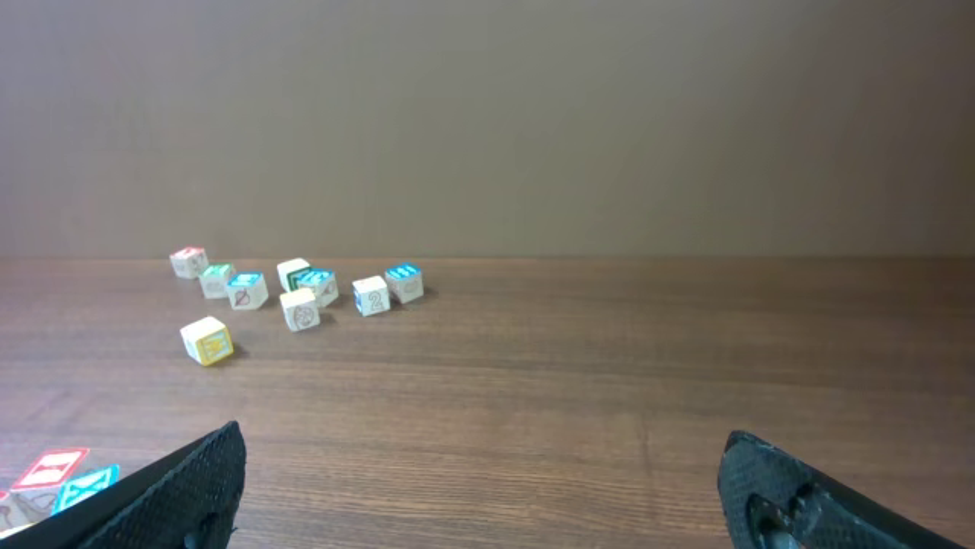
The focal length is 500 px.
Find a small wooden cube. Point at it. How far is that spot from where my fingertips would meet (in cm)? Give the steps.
Where the fingertips would meet: pixel (482, 454), depth ≈ 9.5 cm
Small wooden cube: pixel (316, 279), depth ≈ 53.4 cm
Ahead = object depth - fingertip depth = 53.4 - 9.5 = 43.9 cm
Right of the fingertips ≈ -18.0 cm
Down from the fingertips ≈ -2.7 cm
Straight-line distance = sqrt(ahead^2 + right^2 + down^2) = sqrt(43.9^2 + (-18.0)^2 + (-2.7)^2) = 47.5 cm
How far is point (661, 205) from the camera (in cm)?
58.9
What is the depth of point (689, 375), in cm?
40.2
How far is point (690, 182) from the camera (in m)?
0.573
